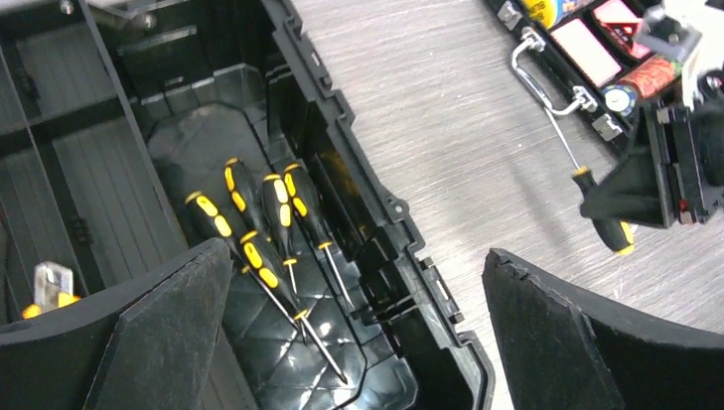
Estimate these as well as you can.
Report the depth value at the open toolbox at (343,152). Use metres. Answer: Roughly 0.343m
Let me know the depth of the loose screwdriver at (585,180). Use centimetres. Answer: Roughly 39.5cm
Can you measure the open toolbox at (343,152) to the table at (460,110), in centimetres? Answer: Roughly 21.4cm
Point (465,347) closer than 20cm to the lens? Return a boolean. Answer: False
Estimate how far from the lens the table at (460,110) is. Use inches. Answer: Roughly 19.7in
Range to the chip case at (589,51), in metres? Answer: Roughly 0.532m
